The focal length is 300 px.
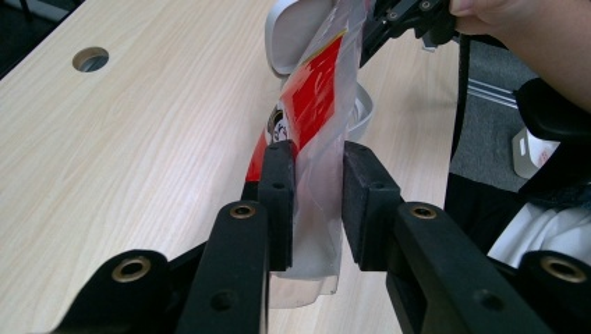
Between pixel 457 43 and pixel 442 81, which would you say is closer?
pixel 442 81

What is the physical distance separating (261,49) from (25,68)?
1.073 ft

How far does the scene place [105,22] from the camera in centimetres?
46.4

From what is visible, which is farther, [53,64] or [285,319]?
[53,64]

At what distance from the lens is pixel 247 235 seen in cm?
6.8

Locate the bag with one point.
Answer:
[317,118]

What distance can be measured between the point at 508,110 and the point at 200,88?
1.26 metres

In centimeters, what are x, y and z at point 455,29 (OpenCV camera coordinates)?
(15.5, -13.4, 29.2)

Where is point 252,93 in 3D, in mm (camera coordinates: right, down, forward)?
(-58, -101, 417)

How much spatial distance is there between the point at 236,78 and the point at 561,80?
0.39 metres

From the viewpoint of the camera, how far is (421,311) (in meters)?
0.07

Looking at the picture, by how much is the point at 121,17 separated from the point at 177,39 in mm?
104

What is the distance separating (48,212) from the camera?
0.33 m

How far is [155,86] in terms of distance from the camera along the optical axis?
0.41 meters

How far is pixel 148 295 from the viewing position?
0.05 metres

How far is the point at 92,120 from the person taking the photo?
38.5 cm

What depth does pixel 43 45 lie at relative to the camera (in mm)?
438
